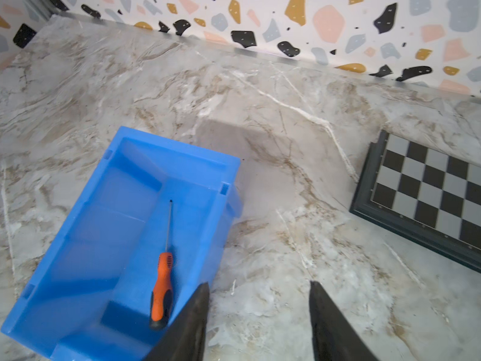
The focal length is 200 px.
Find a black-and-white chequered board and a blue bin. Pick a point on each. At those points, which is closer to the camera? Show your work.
Black-and-white chequered board: pixel (463, 199), depth ≈ 27.1 cm
Blue bin: pixel (99, 234), depth ≈ 23.8 cm
Compare the depths: 23.8 < 27.1
Answer: blue bin
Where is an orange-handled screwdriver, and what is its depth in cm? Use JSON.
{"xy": [162, 287], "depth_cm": 26.0}
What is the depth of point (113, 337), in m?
0.254
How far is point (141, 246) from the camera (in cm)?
30.0
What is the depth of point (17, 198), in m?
0.337
